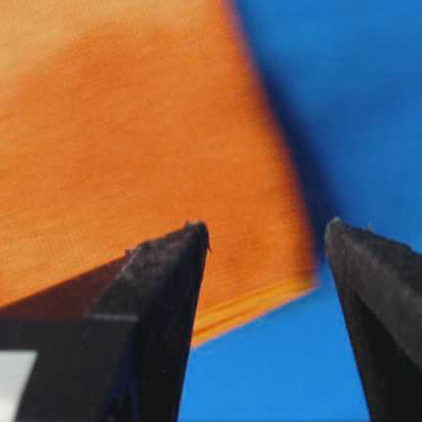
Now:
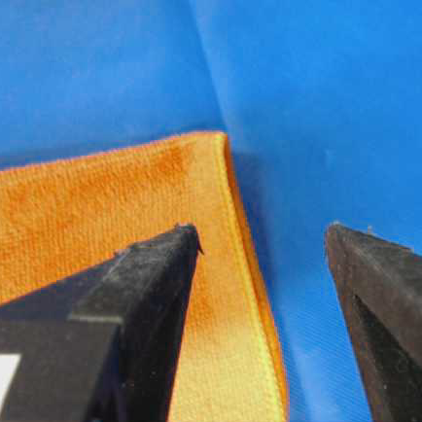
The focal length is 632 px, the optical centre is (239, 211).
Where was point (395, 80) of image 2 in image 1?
out of view
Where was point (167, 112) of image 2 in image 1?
out of view
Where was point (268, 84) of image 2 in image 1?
out of view
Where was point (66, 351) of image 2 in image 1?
on the gripper
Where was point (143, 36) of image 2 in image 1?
out of view
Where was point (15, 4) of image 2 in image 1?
out of view
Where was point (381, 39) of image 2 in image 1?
out of view
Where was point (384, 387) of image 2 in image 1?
on the gripper
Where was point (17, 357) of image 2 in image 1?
on the gripper
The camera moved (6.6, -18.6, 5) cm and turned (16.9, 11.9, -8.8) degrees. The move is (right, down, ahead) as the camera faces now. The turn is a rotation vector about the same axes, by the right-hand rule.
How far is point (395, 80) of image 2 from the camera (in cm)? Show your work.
Match in image 1: out of view, so can't triangulate
Depth: about 30.1 cm
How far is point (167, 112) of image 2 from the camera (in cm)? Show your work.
Match in image 1: out of view, so can't triangulate
Depth: about 28.1 cm
